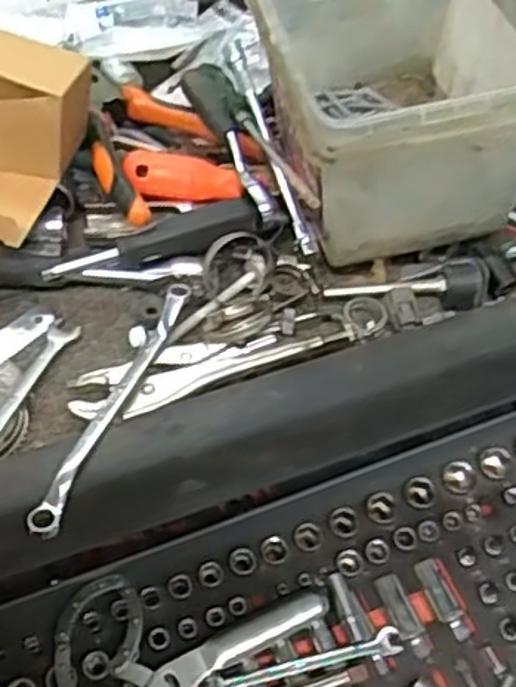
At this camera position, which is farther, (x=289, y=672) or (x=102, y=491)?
(x=289, y=672)

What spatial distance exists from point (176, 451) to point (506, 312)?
228mm

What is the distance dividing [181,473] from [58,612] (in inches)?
6.62

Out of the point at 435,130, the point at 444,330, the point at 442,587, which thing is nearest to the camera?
the point at 435,130

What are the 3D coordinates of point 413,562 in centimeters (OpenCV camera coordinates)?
(11.3, 16.1, 60.5)

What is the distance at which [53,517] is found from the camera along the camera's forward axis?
0.439 m

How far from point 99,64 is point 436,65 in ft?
0.836

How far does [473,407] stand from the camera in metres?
0.576

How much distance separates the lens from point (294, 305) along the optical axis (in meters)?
0.547

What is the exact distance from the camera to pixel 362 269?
1.878 feet

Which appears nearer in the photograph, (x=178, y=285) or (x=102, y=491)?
(x=102, y=491)

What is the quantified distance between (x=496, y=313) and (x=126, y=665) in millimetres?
339

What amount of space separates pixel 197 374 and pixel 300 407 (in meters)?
0.068

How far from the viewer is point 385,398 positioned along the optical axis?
50.9cm

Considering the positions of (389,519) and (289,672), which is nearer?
(289,672)

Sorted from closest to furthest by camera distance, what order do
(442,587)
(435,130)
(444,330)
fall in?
(435,130) → (444,330) → (442,587)

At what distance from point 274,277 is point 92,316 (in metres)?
0.126

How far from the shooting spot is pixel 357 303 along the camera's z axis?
0.550 meters

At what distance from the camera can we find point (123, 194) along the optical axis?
54.1 cm

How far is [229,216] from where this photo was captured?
1.788ft

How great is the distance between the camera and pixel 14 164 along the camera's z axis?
0.548 meters

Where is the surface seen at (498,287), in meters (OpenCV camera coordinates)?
(0.156, -0.036, 0.549)

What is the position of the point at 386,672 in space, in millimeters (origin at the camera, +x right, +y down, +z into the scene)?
(89, 229, 566)
